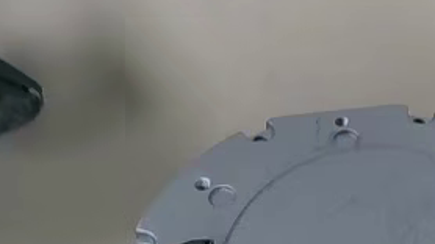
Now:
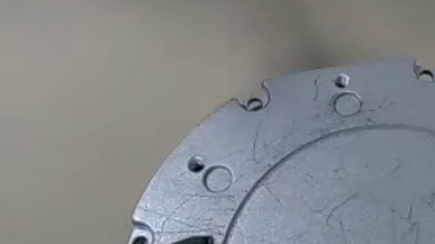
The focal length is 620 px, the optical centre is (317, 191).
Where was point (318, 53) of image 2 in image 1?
hidden
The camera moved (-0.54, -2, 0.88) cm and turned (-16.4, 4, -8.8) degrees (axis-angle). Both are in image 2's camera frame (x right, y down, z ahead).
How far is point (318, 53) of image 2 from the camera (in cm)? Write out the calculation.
In image 1: hidden, so can't triangulate
Estimated depth ≈ 14.2 cm
